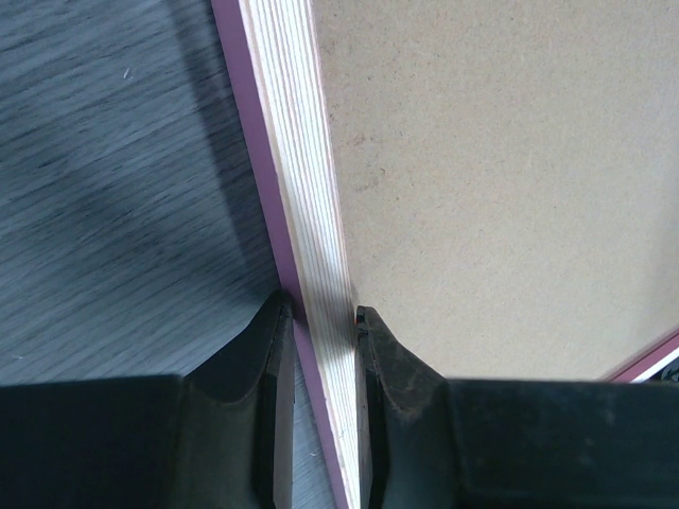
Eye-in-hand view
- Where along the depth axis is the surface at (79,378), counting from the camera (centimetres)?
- ~13.3 centimeters
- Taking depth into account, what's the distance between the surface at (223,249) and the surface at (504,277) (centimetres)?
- ~12.8 centimeters
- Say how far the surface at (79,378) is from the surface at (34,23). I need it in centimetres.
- ~9.4 centimeters
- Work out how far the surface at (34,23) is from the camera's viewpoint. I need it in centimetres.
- ~8.8 centimeters
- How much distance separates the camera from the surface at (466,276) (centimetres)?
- ~18.8 centimeters
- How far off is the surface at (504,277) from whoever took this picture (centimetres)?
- ~20.2 centimeters
